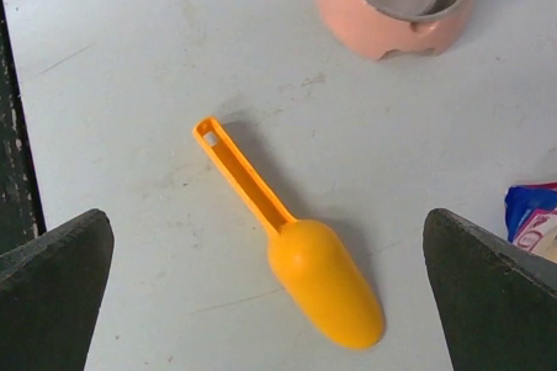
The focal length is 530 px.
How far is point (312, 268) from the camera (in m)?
0.413
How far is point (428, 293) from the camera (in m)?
0.453
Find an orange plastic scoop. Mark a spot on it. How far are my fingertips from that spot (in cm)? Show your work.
Where the fingertips would meet: pixel (264, 220), depth ≈ 14.9 cm
Orange plastic scoop: pixel (319, 285), depth ≈ 41.4 cm
Forward = object depth − fingertip depth = 41.4 − 14.9 = 26.5 cm
Right of the fingertips ≈ 4.2 cm
Down from the fingertips ≈ 8.3 cm
Total distance = √(forward² + right² + down²) = √(26.5² + 4.2² + 8.3²) = 28.1 cm
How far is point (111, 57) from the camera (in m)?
0.486
